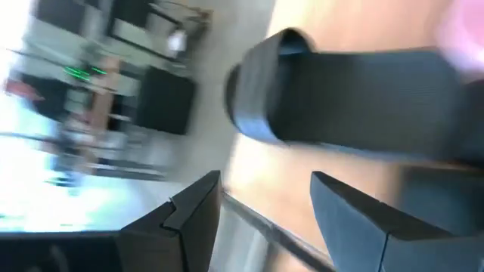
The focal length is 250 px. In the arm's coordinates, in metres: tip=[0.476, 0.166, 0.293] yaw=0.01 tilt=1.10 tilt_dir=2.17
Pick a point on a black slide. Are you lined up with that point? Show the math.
Black slide: at (339, 98)
Going straight down, the gripper lands at: (367, 211)
Error right in the image ≈ 0.002 m
Error up in the image ≈ 0.093 m
Image right, in the arm's axes = (cos(yaw), sin(yaw)) = (cos(0.01), sin(0.01)) = (1.000, 0.010)
Image up, in the arm's axes = (-sin(yaw), cos(yaw)) = (-0.010, 1.000)
Move = error right · image right + error up · image up = 0.002 · (1.000, 0.010) + 0.093 · (-0.010, 1.000) = (0.001, 0.093) m
New position = tip + move = (0.476, 0.166) + (0.001, 0.093) = (0.477, 0.259) m
Length of the move = √(0.001² + 0.093²) = 0.093 m
Lined up (within 0.02 m)? 0.093 ≥ 0.02, so no
